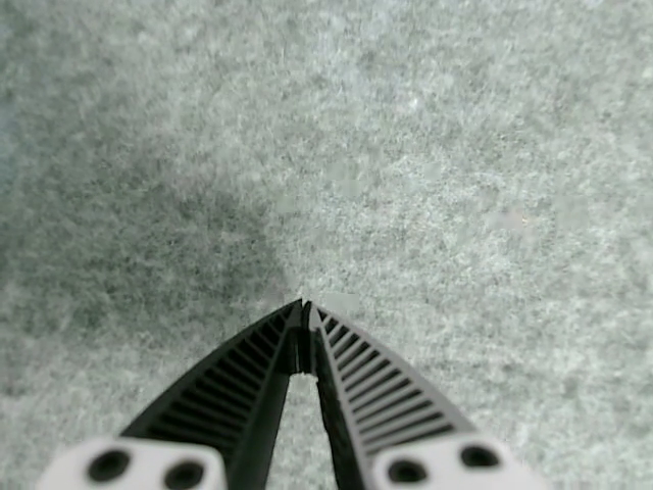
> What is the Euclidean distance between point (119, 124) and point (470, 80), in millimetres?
Approximately 109 mm.
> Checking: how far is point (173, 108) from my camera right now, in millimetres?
About 141 mm from the camera.
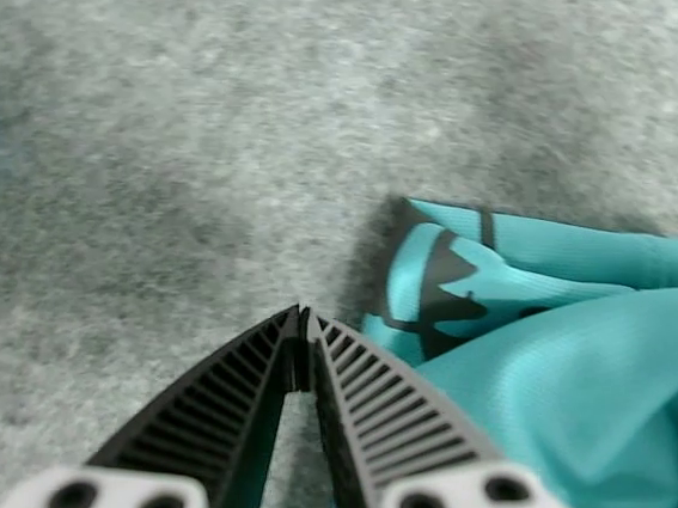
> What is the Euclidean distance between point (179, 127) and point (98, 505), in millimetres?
Approximately 118 mm.
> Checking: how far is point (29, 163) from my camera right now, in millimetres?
About 157 mm from the camera.
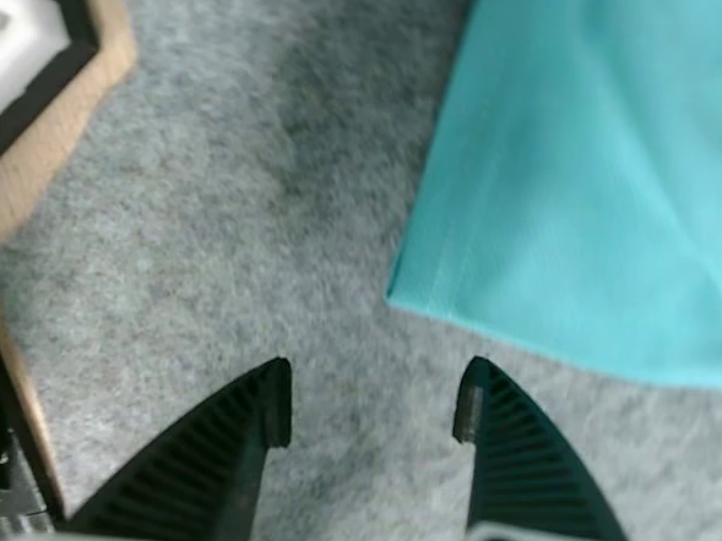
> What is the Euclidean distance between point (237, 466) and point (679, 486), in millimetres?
Approximately 141 mm.
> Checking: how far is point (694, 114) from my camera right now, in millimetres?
About 139 mm from the camera.
